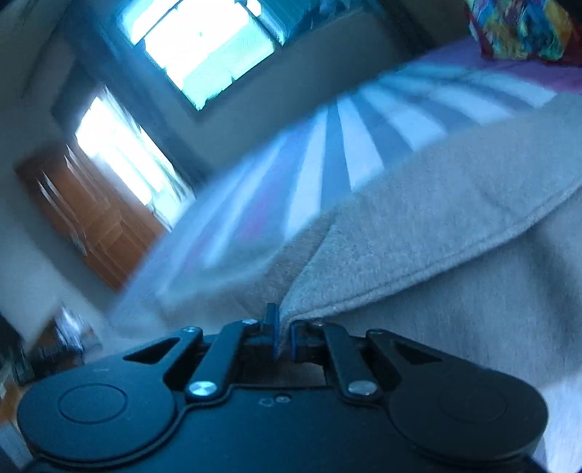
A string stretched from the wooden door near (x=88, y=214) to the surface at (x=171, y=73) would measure 1435 mm.
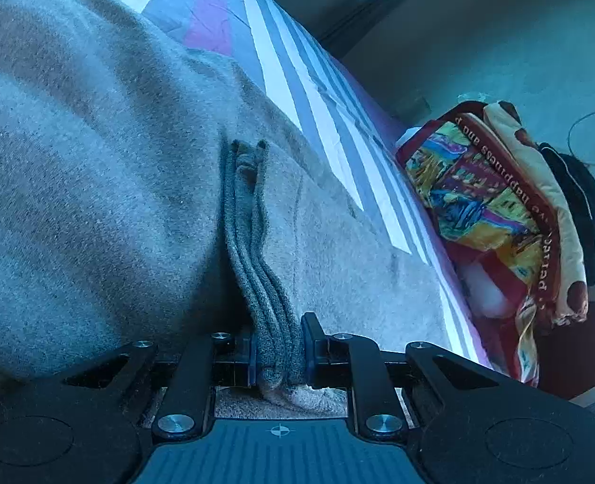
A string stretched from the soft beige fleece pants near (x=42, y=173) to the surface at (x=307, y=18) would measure 2049 mm.
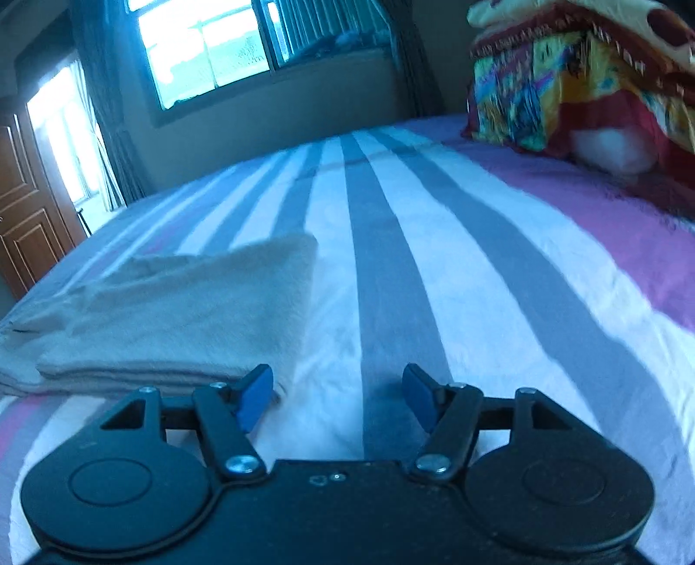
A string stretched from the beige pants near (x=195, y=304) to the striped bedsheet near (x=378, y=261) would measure 147 mm.
